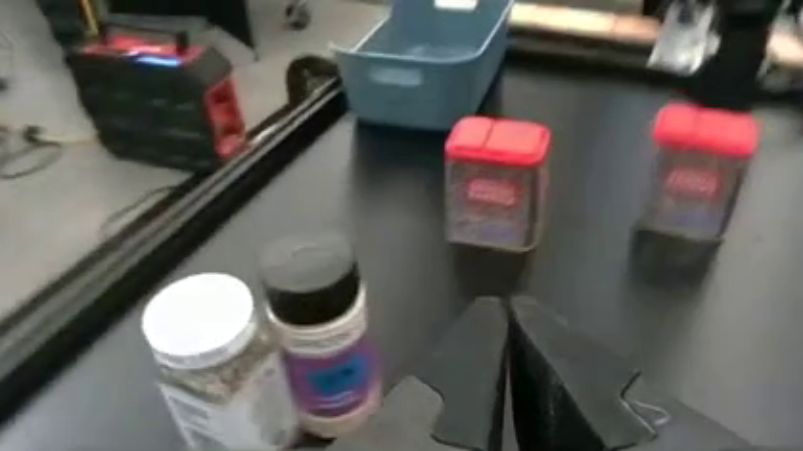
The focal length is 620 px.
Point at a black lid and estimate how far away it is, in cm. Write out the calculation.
Position in the image: (311, 273)
Edges: (264, 290), (357, 267)
Size in pixels = √((357 − 264)² + (290 − 267)²) = 96 px
Actual size ≈ 4.1 cm
Distance = focal length × actual size / size in pixels = 620 × 4.1 / 96 = 26.5 cm
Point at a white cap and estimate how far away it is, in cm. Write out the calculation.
Position in the image: (200, 325)
Edges: (144, 330), (252, 312)
Size in pixels = √((252 − 144)² + (330 − 312)²) = 109 px
Actual size ≈ 4.3 cm
Distance = focal length × actual size / size in pixels = 620 × 4.3 / 109 = 24.5 cm
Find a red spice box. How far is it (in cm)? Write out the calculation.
Position in the image: (497, 148)
Edges: (491, 245), (499, 119)
Size in pixels = √((499 − 491)² + (245 − 119)²) = 126 px
Actual size ≈ 9.0 cm
Distance = focal length × actual size / size in pixels = 620 × 9.0 / 126 = 44.3 cm
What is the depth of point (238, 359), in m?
0.266
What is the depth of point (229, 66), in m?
1.913
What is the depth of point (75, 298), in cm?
39.9
